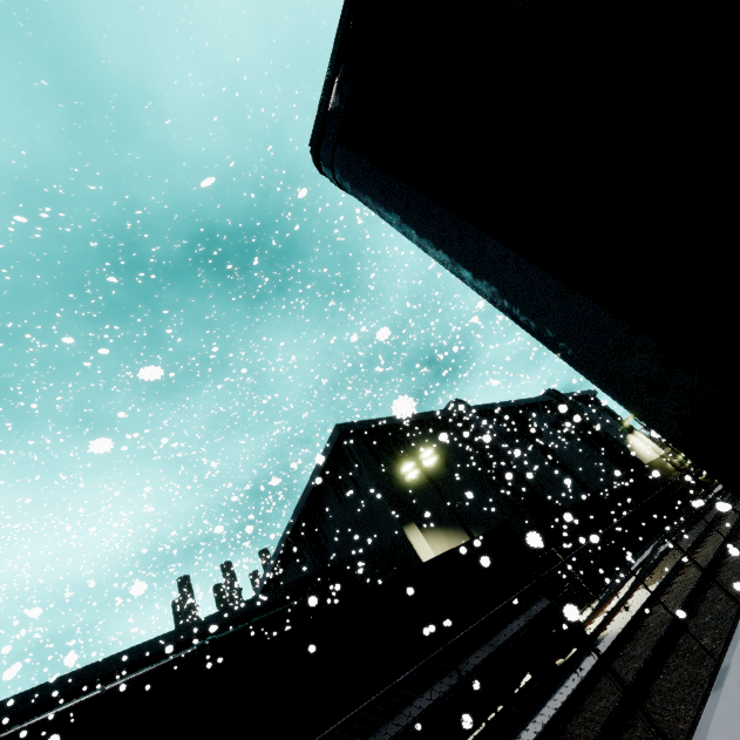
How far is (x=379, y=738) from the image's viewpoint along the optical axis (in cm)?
741

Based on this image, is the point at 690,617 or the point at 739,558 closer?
the point at 690,617

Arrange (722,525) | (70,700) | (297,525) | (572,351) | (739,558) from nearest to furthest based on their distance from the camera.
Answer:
(572,351) < (739,558) < (722,525) < (70,700) < (297,525)

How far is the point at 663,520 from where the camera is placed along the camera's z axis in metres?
33.5

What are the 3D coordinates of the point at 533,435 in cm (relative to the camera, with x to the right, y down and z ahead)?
(1556, 626, 3566)

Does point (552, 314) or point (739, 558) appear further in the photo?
point (739, 558)

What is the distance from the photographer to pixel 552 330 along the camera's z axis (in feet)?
2.97

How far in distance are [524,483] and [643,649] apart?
22.9 meters

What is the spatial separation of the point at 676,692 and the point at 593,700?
8.24 feet

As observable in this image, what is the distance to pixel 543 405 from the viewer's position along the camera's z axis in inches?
1663

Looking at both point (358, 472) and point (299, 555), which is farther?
point (299, 555)

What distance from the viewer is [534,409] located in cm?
4097

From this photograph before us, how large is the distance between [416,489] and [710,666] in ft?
63.7

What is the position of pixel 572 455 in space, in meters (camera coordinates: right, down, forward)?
(19.71, 8.31, 36.30)

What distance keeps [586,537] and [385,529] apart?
1582 cm

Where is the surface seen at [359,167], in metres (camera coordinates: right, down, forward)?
(-0.04, -0.79, 1.46)

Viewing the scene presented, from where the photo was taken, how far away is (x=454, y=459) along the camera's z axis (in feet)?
94.1

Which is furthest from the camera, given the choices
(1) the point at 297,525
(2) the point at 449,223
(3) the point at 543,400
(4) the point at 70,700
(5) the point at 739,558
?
(3) the point at 543,400

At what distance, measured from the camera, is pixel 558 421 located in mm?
41213

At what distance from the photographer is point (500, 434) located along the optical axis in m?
34.2

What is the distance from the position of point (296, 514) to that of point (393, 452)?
32.9 ft

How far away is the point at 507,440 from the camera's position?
3405cm

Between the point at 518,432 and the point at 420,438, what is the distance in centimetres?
1224
